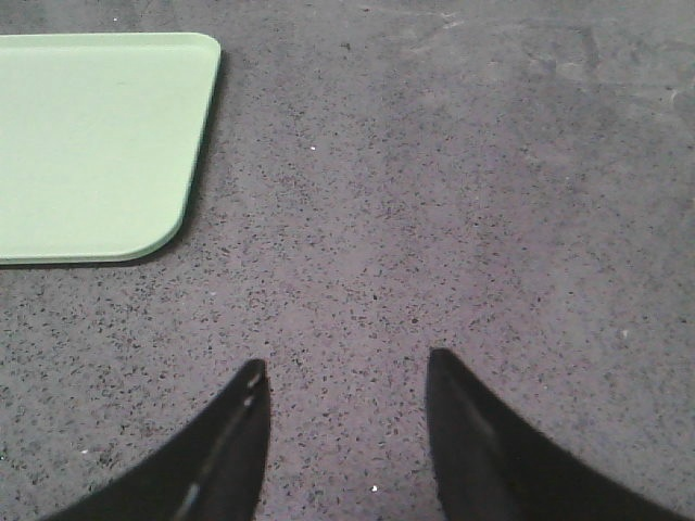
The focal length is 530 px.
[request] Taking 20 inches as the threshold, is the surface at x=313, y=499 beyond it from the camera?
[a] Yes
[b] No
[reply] [b] No
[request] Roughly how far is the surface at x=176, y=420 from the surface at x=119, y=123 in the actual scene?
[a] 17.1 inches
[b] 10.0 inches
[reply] [b] 10.0 inches
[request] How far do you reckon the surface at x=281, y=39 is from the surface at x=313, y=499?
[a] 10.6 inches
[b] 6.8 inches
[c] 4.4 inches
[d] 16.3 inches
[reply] [d] 16.3 inches
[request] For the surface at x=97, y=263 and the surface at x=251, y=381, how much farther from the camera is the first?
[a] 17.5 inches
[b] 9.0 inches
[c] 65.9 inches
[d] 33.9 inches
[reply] [b] 9.0 inches
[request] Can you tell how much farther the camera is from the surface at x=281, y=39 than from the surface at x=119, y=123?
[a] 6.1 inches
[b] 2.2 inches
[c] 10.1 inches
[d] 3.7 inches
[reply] [d] 3.7 inches
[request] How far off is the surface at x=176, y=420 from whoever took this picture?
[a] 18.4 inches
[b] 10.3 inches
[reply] [b] 10.3 inches
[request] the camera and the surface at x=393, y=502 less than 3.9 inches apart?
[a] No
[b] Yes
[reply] [a] No
